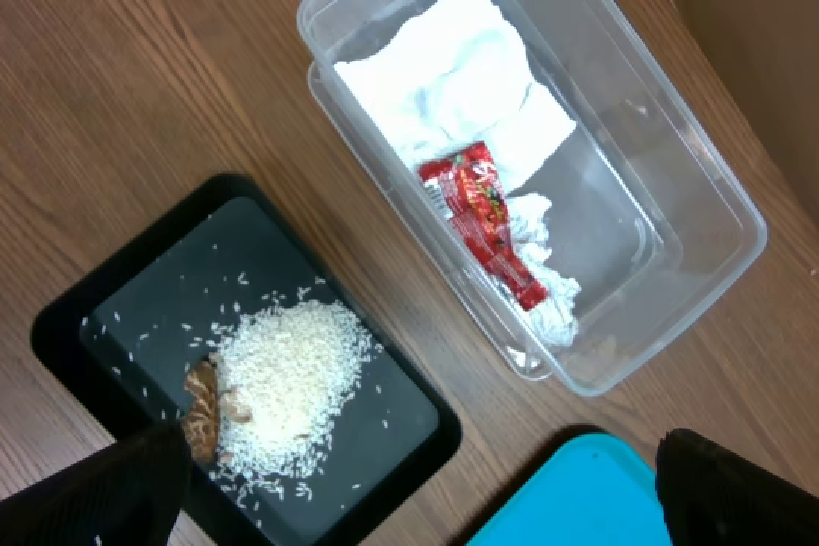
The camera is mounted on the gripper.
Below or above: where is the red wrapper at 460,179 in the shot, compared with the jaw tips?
above

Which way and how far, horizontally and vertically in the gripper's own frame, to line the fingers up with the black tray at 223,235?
left by 15.9 cm / down by 6.9 cm

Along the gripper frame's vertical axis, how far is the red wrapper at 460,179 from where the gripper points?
down by 2.8 cm

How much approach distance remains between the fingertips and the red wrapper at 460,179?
30.0 cm

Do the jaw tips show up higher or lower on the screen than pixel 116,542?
higher

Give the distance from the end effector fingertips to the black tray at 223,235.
33.5 cm

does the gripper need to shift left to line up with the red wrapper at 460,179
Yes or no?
no

